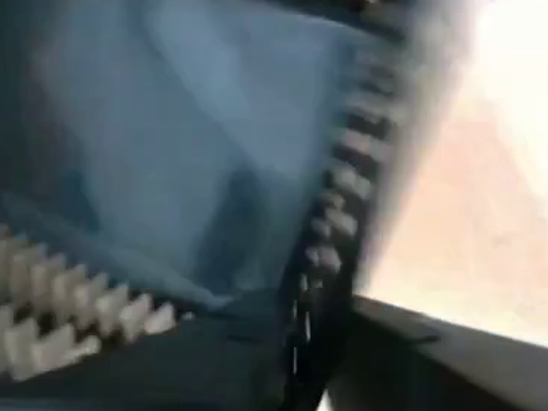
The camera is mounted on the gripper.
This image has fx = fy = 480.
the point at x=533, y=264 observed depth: 13.0 cm.
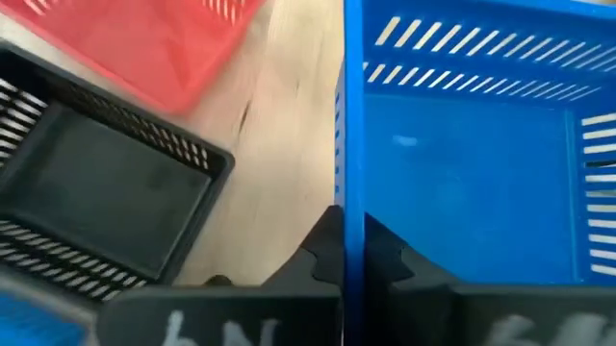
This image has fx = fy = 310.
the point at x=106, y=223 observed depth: 21.9 cm.
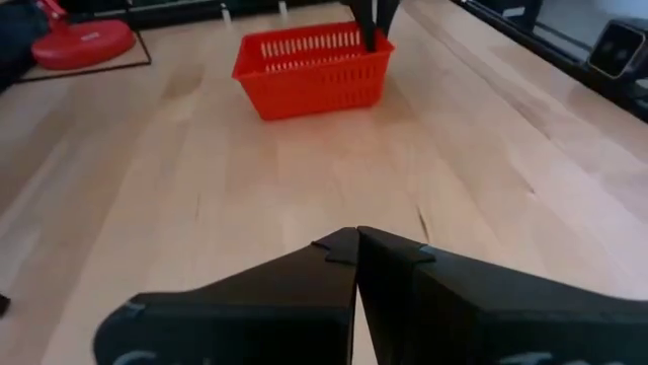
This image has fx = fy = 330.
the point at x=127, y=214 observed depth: 27.6 cm.
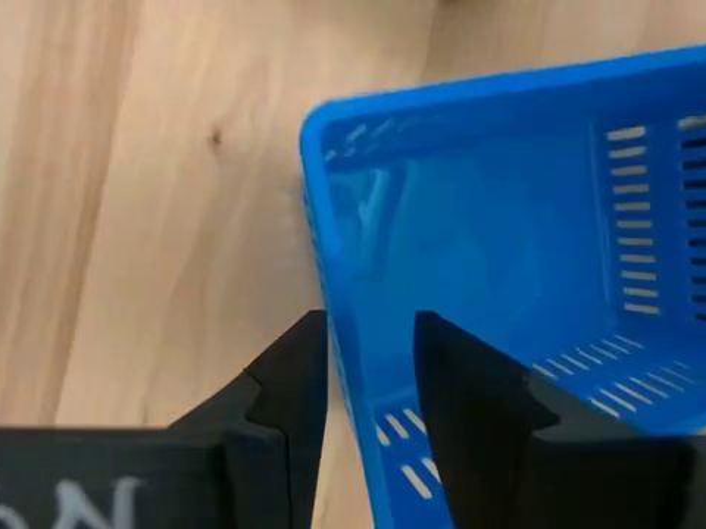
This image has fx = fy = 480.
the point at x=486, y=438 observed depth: 6.9 cm.
